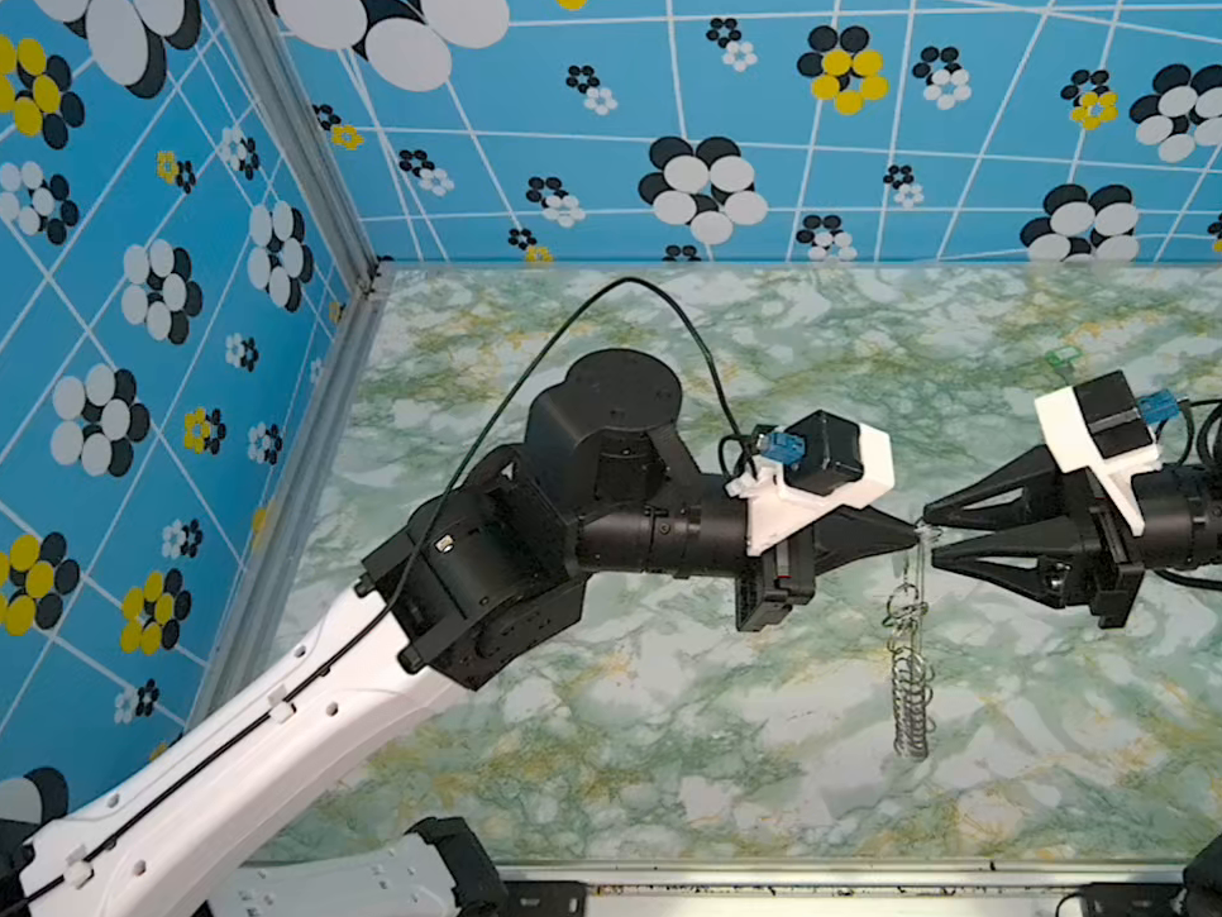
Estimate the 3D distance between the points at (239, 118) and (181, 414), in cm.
32.3
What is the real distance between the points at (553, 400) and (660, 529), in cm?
9.7
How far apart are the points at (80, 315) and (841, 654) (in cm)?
72.6
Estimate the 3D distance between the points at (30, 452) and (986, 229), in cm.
102.4
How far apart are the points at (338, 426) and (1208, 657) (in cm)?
96.6
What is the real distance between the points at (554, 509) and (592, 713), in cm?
50.4
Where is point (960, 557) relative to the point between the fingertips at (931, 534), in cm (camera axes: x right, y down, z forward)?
1.3, 0.9, -1.7
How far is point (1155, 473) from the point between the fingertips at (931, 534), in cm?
12.7
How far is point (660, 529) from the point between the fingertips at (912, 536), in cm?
15.2
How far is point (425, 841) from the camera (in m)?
0.653
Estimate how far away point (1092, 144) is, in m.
1.120
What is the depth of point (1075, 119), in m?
1.103
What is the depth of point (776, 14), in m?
0.999
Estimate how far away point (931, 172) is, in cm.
115.2
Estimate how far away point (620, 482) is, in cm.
44.3
